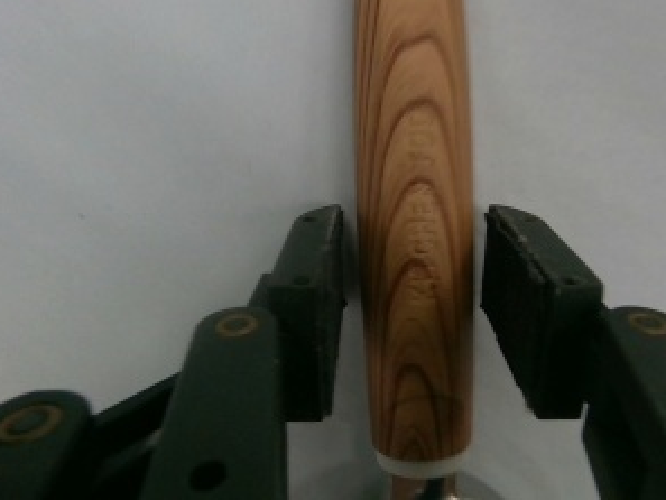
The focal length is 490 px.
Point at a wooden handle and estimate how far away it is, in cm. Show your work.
Position in the image: (413, 187)
Edges: (357, 231), (473, 228)
Apparent span = √((473 − 357)² + (231 − 228)²) = 116 px
True span ≈ 2.0 cm
Distance = focal length × true span ÷ apparent span = 490 × 2.0 ÷ 116 = 8.4 cm
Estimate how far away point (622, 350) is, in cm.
6.2
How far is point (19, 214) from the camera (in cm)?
10.4
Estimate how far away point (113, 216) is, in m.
0.105
